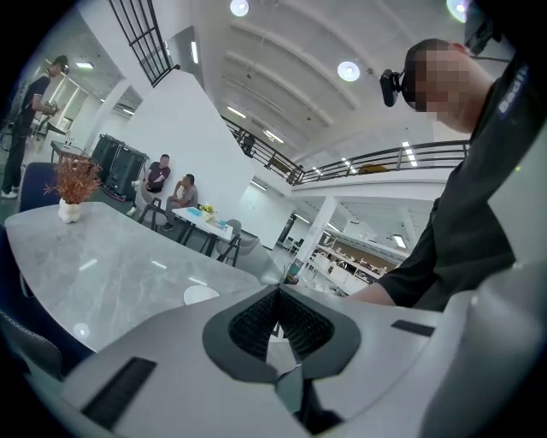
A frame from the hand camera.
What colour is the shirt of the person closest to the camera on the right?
The shirt is black.
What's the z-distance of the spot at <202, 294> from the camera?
0.42 m
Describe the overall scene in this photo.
This is a fisheye view of a large, bright indoor space with white walls, a high ceiling and an upper level with dark railings. A gripper is at the bottom, with a shiny marble-look table to the left and a person in dark clothes close by on the right. Farther back, two people sit near a smaller table and another person stands at the far left.
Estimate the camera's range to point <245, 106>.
4.97 m
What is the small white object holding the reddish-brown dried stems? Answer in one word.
Vase
